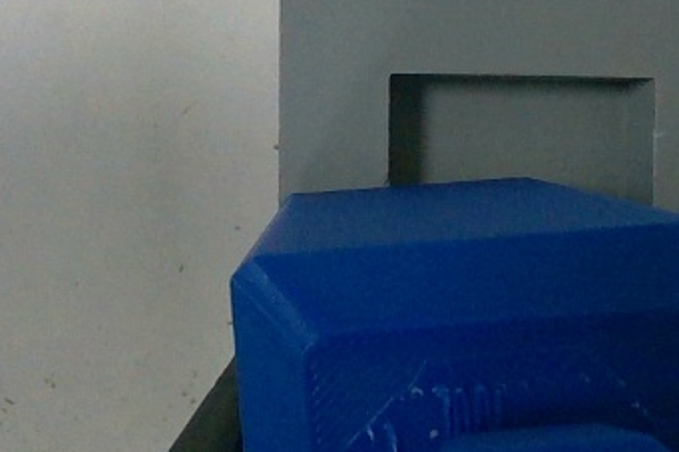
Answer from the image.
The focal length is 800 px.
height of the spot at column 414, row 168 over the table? approx. 70 millimetres
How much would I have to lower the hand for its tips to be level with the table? approx. 124 millimetres
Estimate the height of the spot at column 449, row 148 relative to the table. approx. 68 millimetres
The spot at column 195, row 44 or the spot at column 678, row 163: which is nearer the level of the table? the spot at column 195, row 44
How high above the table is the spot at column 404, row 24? approx. 78 millimetres
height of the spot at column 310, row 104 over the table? approx. 76 millimetres
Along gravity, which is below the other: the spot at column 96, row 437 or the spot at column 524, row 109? the spot at column 96, row 437
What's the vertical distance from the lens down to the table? approx. 223 millimetres
